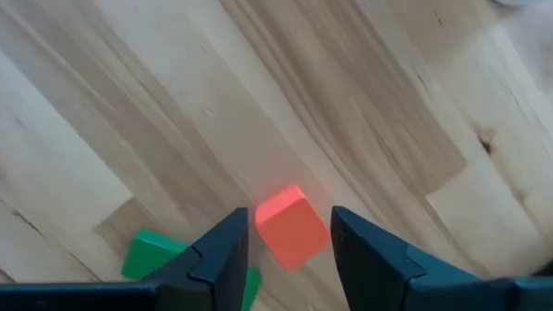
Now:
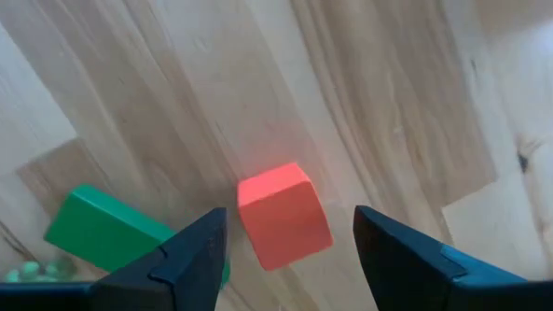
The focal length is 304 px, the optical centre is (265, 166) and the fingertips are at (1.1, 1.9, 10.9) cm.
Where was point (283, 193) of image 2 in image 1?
[287, 210]
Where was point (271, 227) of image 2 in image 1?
[282, 235]
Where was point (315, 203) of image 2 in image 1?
[312, 212]
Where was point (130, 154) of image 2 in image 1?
[171, 201]
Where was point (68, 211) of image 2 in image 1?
[134, 251]
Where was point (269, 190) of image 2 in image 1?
[276, 209]
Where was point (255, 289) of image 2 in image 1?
[285, 290]
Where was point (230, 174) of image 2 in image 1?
[248, 202]
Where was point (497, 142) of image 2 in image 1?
[459, 135]
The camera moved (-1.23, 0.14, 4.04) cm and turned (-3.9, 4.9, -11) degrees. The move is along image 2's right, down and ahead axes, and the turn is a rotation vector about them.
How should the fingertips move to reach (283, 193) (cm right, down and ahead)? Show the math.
Match in image 1: (287, 210)
Lens distortion: small
Without the rotation = (287, 210) rotated by (3.9, -4.9, 11) degrees = (254, 190)
Shift in x = 254 − 283 = -29 px
Pixels from centre = 254 − 265 = -11 px
Depth = (focal length × move right − pixels from centre × move ahead) ÷ shift = (304 × (-1.23) − (-11) × 4.04) ÷ (-29) = (-373.92 − (-44.44)) ÷ (-29) = -329.48 ÷ (-29) = 11.4 cm
Right of the camera = (x − centre x) × depth ÷ focal length = (283 − 265) × 11.4 ÷ 304 = 0.7 cm
Down from the camera = (y − centre y) × depth ÷ focal length = (193 − 166) × 11.4 ÷ 304 = 1.0 cm
From the fingertips = (right, down, depth) − fingertips = (0.7, 1.0, 11.4) − (1.1, 1.9, 10.9) = (-0.4, -0.9, 0.5) cm
Would the fingertips close on that exact spot? maybe
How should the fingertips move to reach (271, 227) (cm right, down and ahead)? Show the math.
Match in image 1: (282, 235)
Lens distortion: small
Without the rotation = (282, 235) rotated by (3.9, -4.9, 11) degrees = (245, 213)
Shift in x = 245 − 271 = -26 px
Pixels from centre = 245 − 265 = -20 px
Depth = (focal length × move right − pixels from centre × move ahead) ÷ shift = (304 × (-1.23) − (-20) × 4.04) ÷ (-26) = (-373.92 − (-80.8)) ÷ (-26) = -293.12 ÷ (-26) = 11.3 cm
Right of the camera = (x − centre x) × depth ÷ focal length = (271 − 265) × 11.3 ÷ 304 = 0.2 cm
Down from the camera = (y − centre y) × depth ÷ focal length = (227 − 166) × 11.3 ÷ 304 = 2.3 cm
From the fingertips = (right, down, depth) − fingertips = (0.2, 2.3, 11.3) − (1.1, 1.9, 10.9) = (-0.9, 0.4, 0.4) cm
Would the fingertips close on that exact spot? yes
